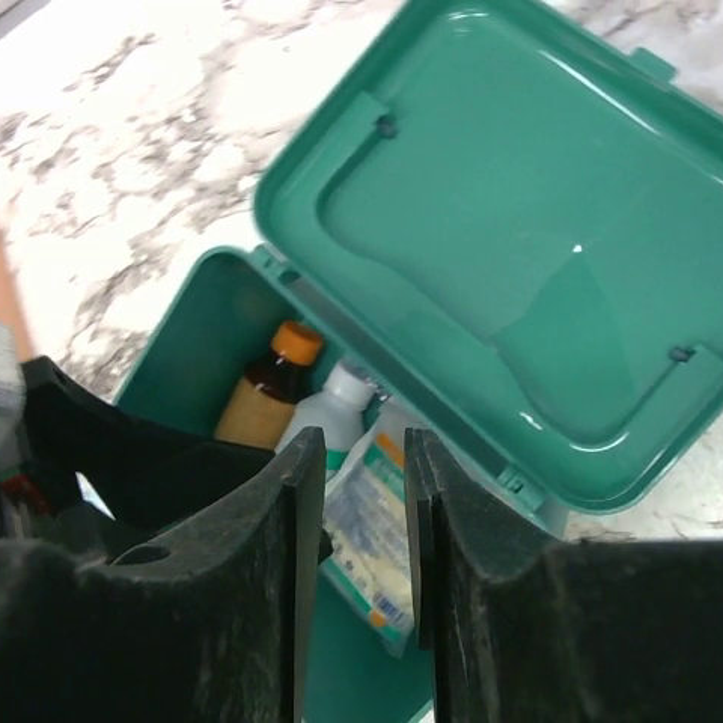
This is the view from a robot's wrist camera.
[request] would sliding the white bottle @ (333, 410) to the right take it further from the gripper? Yes or no?
[reply] No.
[request] What displacement of the white bottle @ (333, 410), in camera-frame left/right, up/down and forward/back, would make it coincide with the brown bottle @ (273, 384)? Give it in cm.
[reply] 3.9 cm to the left, 1.5 cm up and 1.3 cm forward.
